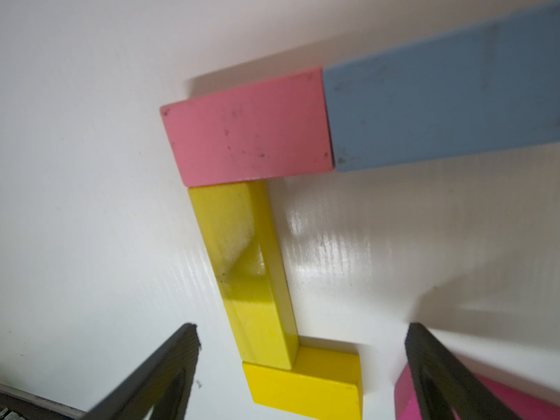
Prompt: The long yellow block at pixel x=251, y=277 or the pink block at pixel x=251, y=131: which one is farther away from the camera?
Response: The long yellow block is deeper.

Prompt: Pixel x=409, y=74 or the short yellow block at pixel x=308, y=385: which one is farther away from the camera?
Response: The short yellow block at pixel x=308, y=385 is deeper.

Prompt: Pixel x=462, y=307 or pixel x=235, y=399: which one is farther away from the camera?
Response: Pixel x=235, y=399 is deeper.

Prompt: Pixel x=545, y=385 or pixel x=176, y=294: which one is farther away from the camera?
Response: Pixel x=176, y=294 is deeper.

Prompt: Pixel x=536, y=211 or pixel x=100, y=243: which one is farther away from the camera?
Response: Pixel x=100, y=243 is deeper.

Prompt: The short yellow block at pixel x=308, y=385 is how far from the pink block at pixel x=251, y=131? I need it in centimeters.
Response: Looks like 11.2 cm.

